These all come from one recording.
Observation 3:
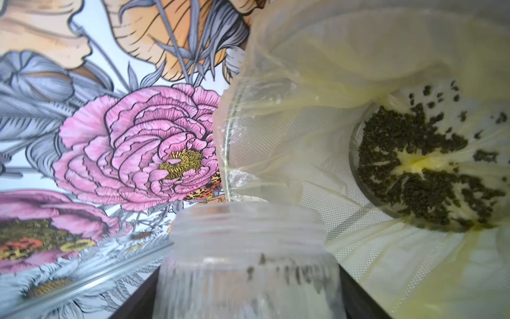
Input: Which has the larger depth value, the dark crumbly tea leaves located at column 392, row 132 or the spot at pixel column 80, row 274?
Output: The spot at pixel column 80, row 274
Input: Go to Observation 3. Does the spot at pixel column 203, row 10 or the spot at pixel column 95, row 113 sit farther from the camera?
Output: The spot at pixel column 95, row 113
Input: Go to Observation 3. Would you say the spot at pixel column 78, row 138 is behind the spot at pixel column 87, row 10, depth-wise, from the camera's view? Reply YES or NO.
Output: YES
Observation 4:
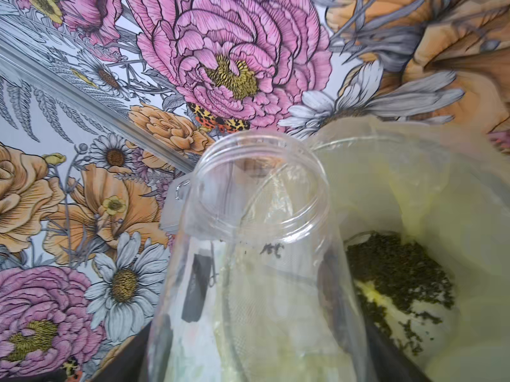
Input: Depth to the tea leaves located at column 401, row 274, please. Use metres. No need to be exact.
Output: 0.36 metres
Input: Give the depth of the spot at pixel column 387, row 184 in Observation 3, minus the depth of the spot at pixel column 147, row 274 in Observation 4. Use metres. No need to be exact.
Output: -0.45 metres
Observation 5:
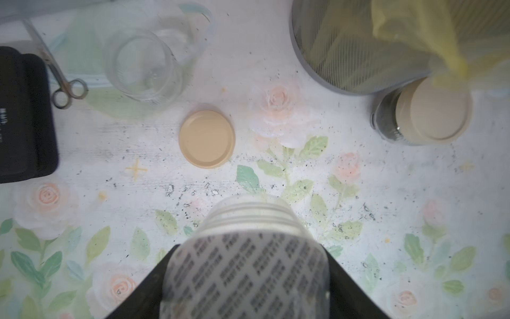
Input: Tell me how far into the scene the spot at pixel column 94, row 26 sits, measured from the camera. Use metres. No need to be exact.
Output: 0.28 metres
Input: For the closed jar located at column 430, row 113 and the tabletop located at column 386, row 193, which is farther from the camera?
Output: The tabletop
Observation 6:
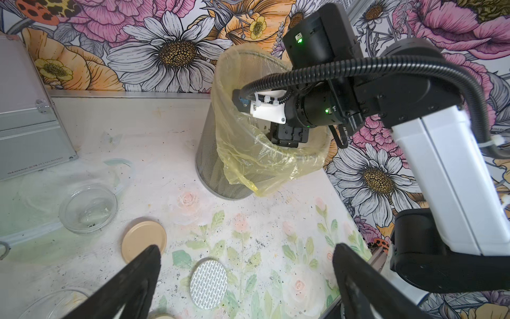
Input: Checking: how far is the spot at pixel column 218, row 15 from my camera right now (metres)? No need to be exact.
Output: 0.48 metres
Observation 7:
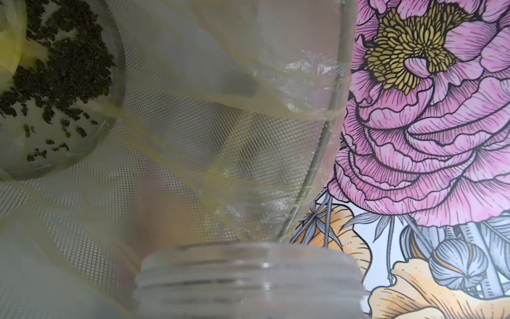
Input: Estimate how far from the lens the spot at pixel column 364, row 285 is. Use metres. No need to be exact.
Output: 0.31 metres
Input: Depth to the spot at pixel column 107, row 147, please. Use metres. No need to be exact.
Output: 0.33 metres
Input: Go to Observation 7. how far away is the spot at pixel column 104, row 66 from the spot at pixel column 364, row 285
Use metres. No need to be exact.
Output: 0.40 metres
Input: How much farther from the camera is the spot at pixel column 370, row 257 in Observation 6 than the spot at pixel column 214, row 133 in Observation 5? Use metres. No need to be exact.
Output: 0.38 metres
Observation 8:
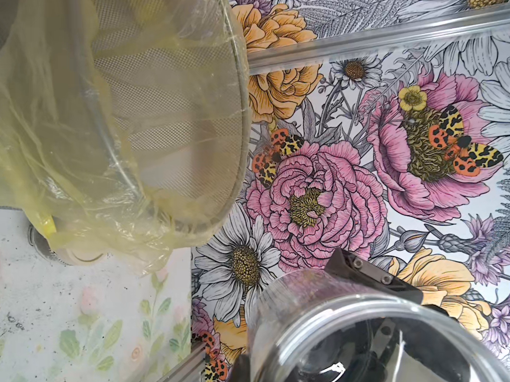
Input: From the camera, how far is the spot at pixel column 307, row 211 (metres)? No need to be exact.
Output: 0.75 metres
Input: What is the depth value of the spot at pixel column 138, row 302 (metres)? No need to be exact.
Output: 0.58 metres
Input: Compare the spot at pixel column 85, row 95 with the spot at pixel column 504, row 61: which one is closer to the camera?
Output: The spot at pixel column 85, row 95
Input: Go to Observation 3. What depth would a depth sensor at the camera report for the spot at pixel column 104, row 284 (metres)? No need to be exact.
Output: 0.60 metres
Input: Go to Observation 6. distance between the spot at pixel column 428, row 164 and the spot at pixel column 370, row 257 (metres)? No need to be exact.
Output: 0.60 metres
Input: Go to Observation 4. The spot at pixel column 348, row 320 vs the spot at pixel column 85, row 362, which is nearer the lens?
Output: The spot at pixel column 348, row 320
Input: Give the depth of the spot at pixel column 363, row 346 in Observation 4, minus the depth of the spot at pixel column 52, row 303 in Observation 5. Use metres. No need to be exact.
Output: -0.20 metres
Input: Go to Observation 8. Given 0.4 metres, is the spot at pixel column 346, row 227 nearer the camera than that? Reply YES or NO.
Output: NO
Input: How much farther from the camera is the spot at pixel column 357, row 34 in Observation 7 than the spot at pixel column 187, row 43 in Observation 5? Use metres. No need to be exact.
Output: 0.06 metres
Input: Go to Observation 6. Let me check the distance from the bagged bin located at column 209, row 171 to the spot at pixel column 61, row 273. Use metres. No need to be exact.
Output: 0.30 metres
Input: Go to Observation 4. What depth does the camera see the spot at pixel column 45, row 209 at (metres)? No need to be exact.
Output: 0.57 metres
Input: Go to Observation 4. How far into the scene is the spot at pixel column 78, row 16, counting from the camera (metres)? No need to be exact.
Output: 0.38 metres
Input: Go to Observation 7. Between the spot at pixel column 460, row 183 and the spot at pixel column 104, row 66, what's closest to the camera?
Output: The spot at pixel column 460, row 183
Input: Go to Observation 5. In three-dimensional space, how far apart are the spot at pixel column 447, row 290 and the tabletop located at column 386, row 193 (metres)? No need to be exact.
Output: 0.18 metres
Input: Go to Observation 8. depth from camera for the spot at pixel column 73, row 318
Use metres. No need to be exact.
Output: 0.45 metres
